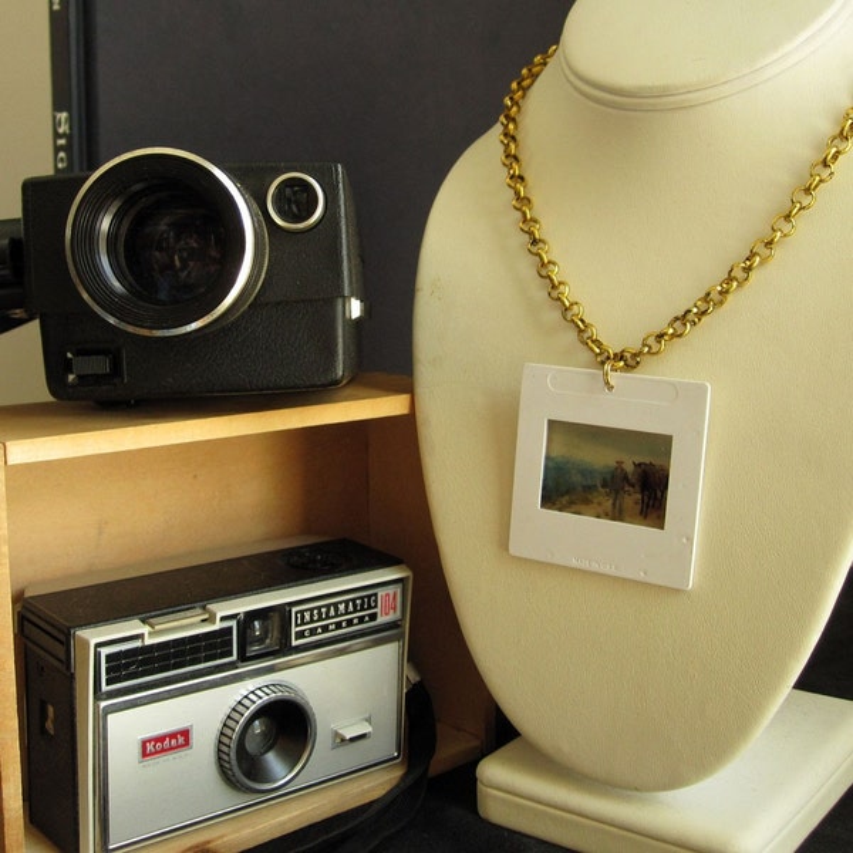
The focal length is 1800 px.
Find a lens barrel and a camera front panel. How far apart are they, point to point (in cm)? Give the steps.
Lens barrel: at (165, 243), depth ≈ 46.1 cm
Camera front panel: at (266, 752), depth ≈ 48.6 cm
Gap across the image ≈ 13.7 cm
Depth gap = 48.6 − 46.1 = 2.5 cm
Straight-line distance = √(gap across the image² + depth gap²) = √(13.7² + 2.5²) = 13.9 cm
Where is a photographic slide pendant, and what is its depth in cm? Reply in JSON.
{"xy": [609, 472], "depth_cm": 44.9}
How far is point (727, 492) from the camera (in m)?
0.431
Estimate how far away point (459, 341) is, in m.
0.470
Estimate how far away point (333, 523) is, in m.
0.569
